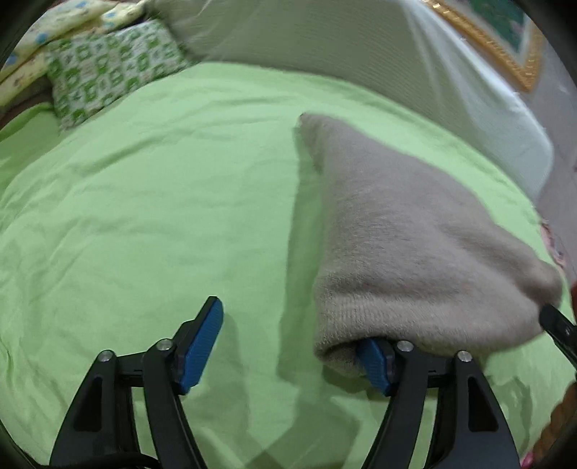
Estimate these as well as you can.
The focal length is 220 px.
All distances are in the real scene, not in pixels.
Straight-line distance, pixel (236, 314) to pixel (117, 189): 0.169 m.
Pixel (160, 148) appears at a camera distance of 0.211 m.
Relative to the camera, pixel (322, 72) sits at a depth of 0.359 m.
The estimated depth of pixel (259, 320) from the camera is 0.131 m.
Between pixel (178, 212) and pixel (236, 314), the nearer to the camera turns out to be pixel (236, 314).
